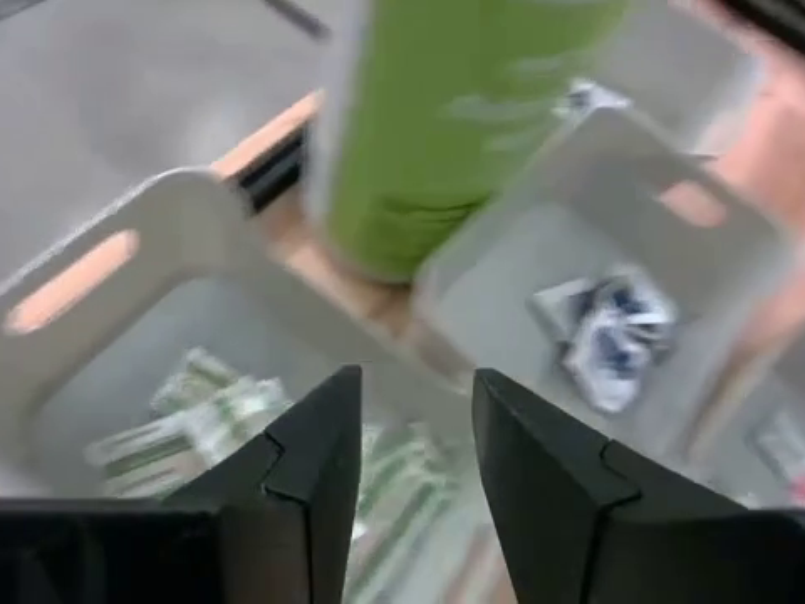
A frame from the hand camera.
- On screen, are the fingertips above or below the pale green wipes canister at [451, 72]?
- In the photo, the fingertips are below the pale green wipes canister at [451, 72].
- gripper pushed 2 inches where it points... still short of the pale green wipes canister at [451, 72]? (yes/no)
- yes
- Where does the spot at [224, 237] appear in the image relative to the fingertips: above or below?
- In the image, the spot at [224, 237] is above the fingertips.
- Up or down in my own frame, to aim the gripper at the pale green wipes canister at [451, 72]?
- Move up.
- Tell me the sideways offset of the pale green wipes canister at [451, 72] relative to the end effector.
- Estimate: 0.6 inches right.
